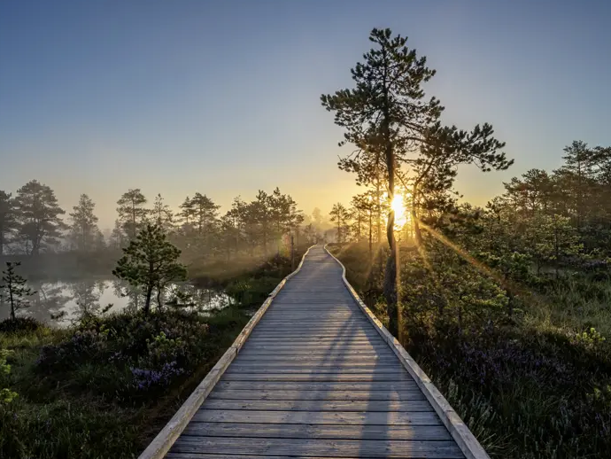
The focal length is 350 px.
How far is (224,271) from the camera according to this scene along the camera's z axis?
3544 cm

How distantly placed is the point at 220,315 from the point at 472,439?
10.6m

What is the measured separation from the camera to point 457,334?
28.2ft

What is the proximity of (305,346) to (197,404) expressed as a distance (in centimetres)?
322

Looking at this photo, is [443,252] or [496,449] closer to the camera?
[496,449]

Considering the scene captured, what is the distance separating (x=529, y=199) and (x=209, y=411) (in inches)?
2040

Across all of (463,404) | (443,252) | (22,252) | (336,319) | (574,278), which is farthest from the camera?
(22,252)

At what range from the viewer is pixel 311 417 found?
4032 mm

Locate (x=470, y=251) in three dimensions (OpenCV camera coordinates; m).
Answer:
(4.83, 0.65, 10.50)

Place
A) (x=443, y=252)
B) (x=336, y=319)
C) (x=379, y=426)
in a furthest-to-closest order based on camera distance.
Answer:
(x=443, y=252), (x=336, y=319), (x=379, y=426)

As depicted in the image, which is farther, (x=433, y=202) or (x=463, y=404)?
(x=433, y=202)

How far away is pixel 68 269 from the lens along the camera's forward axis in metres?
52.1

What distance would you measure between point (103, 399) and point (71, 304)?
2646 cm

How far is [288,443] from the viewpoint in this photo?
3.47m

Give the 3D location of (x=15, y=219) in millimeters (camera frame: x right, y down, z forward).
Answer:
(-48638, -1670, 56046)

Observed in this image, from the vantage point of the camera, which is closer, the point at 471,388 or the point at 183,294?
the point at 471,388

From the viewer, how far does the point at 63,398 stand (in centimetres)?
608

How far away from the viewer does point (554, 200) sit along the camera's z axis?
44.1 m

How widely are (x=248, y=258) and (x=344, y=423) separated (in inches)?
1803

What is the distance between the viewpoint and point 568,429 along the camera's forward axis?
16.6 feet

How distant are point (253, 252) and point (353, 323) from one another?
201ft

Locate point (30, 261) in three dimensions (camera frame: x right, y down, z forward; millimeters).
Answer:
(-43696, 5169, 53037)

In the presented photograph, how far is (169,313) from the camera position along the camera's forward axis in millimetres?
11250
